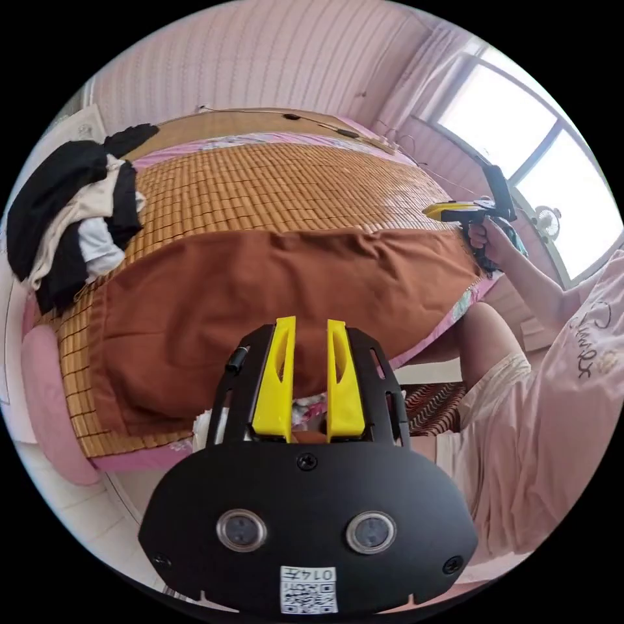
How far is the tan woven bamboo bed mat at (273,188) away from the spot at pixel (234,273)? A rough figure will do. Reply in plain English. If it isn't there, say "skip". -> Best guess: 12 inches.
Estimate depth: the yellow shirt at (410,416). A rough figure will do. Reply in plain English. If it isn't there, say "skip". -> skip
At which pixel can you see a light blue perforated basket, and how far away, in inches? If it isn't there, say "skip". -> skip
